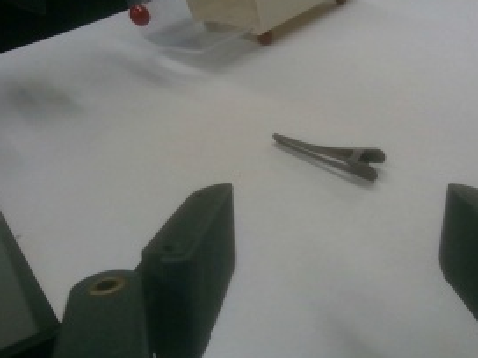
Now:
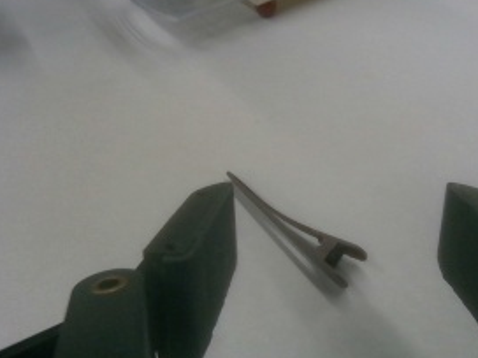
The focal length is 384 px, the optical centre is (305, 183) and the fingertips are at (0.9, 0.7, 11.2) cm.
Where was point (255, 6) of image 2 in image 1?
[257, 36]
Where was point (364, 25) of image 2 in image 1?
[344, 38]
